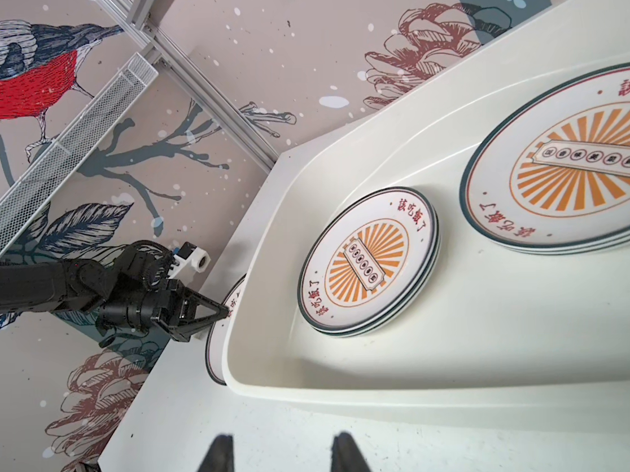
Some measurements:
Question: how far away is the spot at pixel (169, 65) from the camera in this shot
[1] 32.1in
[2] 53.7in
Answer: 1

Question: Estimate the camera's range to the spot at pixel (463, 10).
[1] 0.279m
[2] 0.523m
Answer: 2

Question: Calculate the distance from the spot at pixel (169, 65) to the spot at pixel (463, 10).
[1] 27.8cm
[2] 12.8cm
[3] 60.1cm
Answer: 3

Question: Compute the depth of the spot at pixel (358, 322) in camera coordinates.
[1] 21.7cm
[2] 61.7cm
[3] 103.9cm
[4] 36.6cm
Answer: 4

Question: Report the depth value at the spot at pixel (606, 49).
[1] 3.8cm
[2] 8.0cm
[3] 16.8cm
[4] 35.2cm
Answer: 4

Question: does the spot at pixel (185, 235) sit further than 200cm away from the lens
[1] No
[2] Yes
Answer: 1

